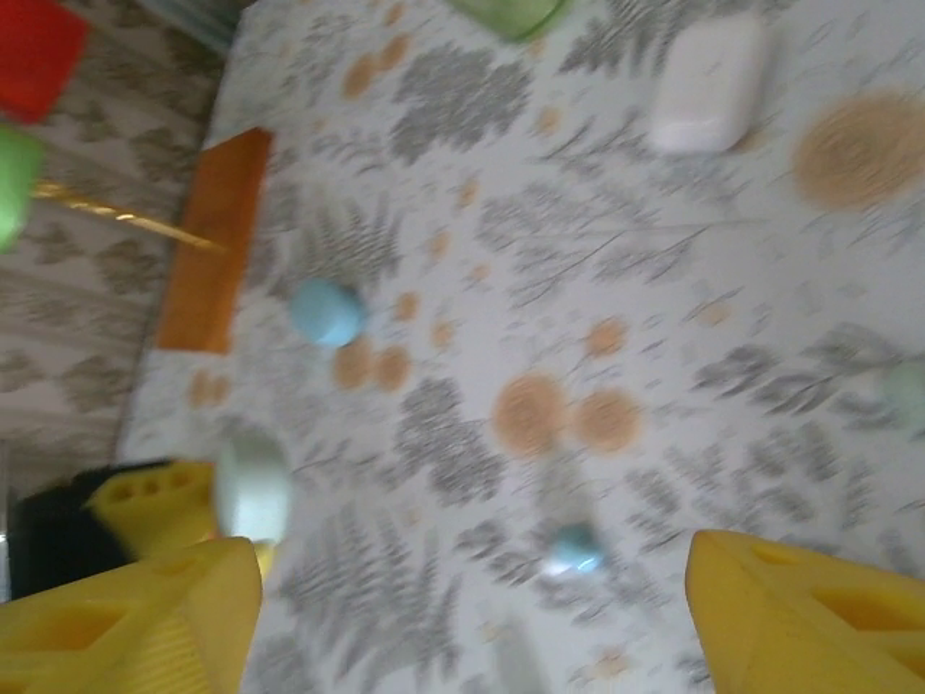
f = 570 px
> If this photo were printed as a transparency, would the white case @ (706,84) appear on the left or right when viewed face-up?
right
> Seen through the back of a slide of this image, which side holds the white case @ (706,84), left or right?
left
